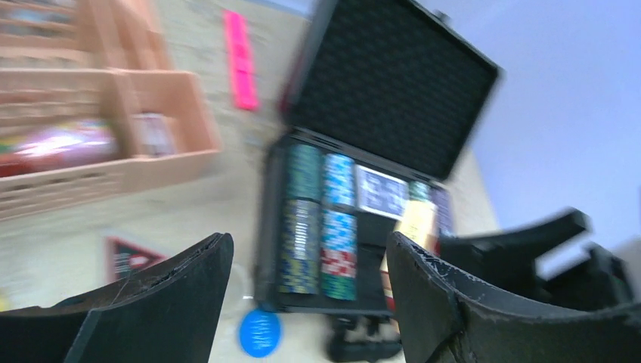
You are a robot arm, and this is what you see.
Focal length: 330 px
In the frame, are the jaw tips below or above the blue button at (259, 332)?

above

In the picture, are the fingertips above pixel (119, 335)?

yes

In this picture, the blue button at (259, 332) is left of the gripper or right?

left

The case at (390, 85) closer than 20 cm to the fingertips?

no

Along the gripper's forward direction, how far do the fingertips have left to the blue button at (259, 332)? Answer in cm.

3.7 cm

